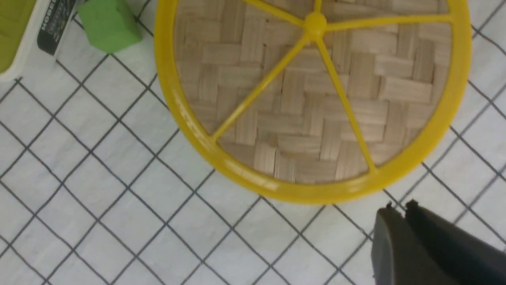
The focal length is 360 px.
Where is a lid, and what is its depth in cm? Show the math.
Position in the image: (312, 90)
Opposite edges: (167, 102), (460, 102)
Apparent span = 460 − 167 = 293 px
Real span ≈ 20.9 cm
Depth = focal length × real span ÷ apparent span = 360 × 20.9 ÷ 293 = 25.7 cm
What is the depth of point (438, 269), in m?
0.092
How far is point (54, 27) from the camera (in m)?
0.303
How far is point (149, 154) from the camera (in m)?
0.337
